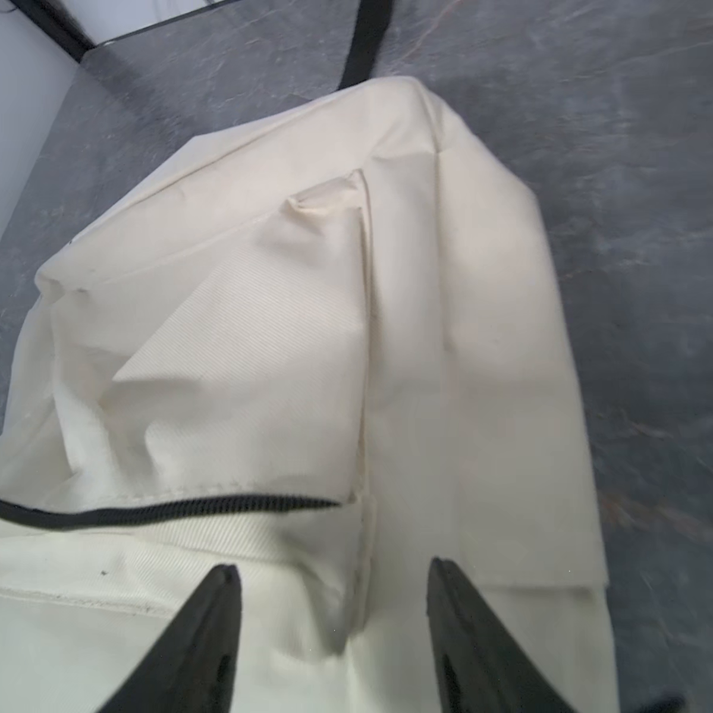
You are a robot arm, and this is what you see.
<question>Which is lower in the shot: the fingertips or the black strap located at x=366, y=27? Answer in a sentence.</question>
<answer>The fingertips are lower in the shot.</answer>
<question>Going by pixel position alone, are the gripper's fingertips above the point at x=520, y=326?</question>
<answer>No.</answer>
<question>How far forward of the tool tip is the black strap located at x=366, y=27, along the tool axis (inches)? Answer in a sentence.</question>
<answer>Only counting the approach direction, the black strap located at x=366, y=27 is forward of the fingertip plane by 12 in.</answer>
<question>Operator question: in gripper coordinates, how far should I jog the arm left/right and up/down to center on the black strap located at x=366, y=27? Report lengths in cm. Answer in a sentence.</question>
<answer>The alignment correction needed for the black strap located at x=366, y=27 in the gripper's own frame is 2 cm to the right and 16 cm up.</answer>
